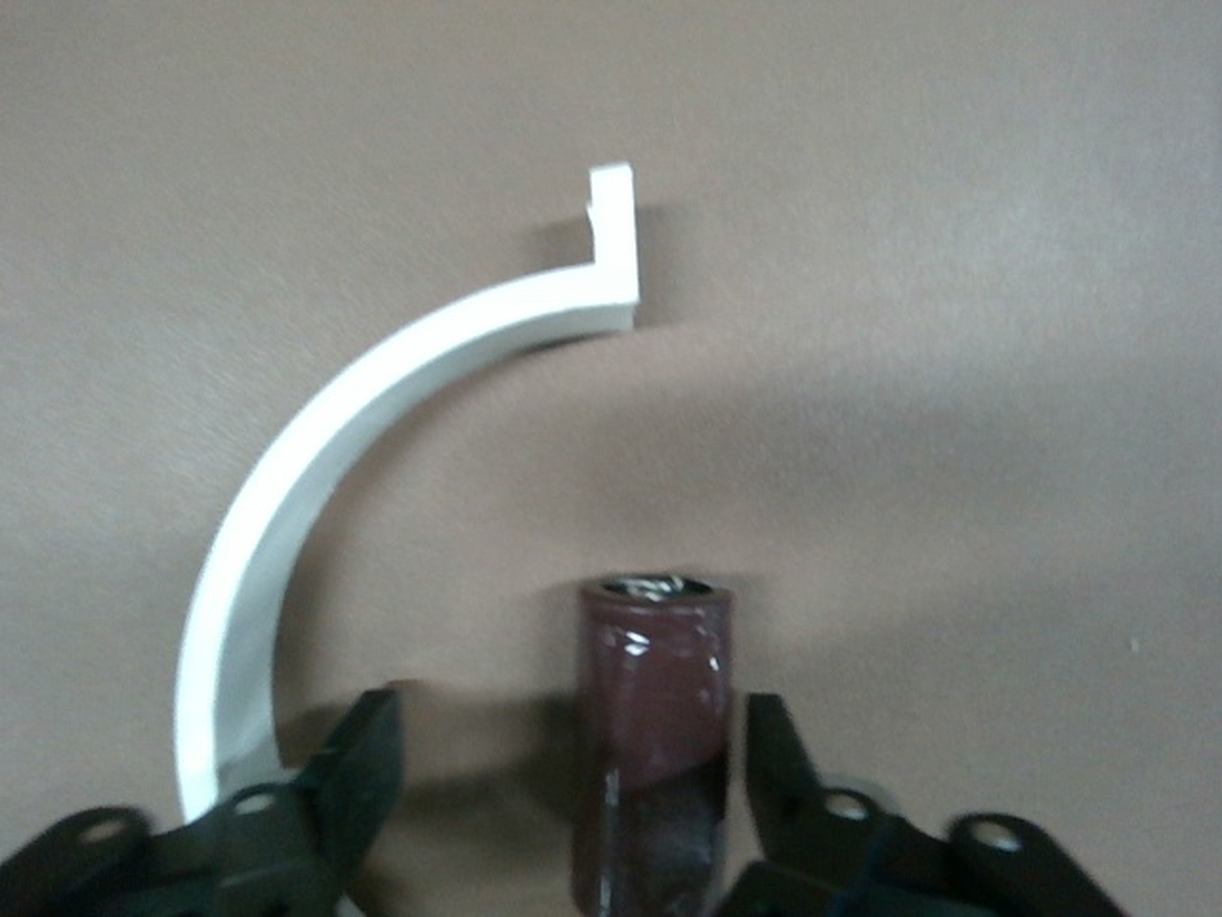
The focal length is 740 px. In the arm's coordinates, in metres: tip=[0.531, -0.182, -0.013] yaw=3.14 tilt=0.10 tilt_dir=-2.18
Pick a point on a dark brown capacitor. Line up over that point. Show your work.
Dark brown capacitor: at (655, 736)
Where the gripper would land: (570, 746)
Gap right in the picture ≈ 0.016 m
Gap up in the picture ≈ 0.015 m
Picture right, in the arm's axes = (cos(yaw), sin(yaw)) = (cos(3.14), sin(3.14)) = (-1.000, 0.002)
Picture up, in the arm's axes = (-sin(yaw), cos(yaw)) = (-0.002, -1.000)
Move = gap right × picture right + gap up × picture up = 0.016 × (-1.000, 0.002) + 0.015 × (-0.002, -1.000) = (-0.016, -0.015) m
Goal = tip + move = (0.531, -0.182) + (-0.016, -0.015) = (0.515, -0.197) m
Length of the move = √((-0.016)² + (-0.015)²) = 0.022 m
Already lined up (within 0.02 m)? 0.022 ≥ 0.02, so no
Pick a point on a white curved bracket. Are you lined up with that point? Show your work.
White curved bracket: at (287, 516)
Where the gripper would land: (570, 746)
Gap right in the picture ≈ -0.049 m
Gap up in the picture ≈ 0.055 m
Picture right, in the arm's axes = (cos(yaw), sin(yaw)) = (cos(3.14), sin(3.14)) = (-1.000, 0.002)
Picture up, in the arm's axes = (-sin(yaw), cos(yaw)) = (-0.002, -1.000)
Move = gap right × picture right + gap up × picture up = -0.049 × (-1.000, 0.002) + 0.055 × (-0.002, -1.000) = (0.049, -0.055) m
Goal = tip + move = (0.531, -0.182) + (0.049, -0.055) = (0.580, -0.237) m
Length of the move = √(0.049² + (-0.055)²) = 0.074 m
Lined up (within 0.02 m)? 0.074 ≥ 0.02, so no
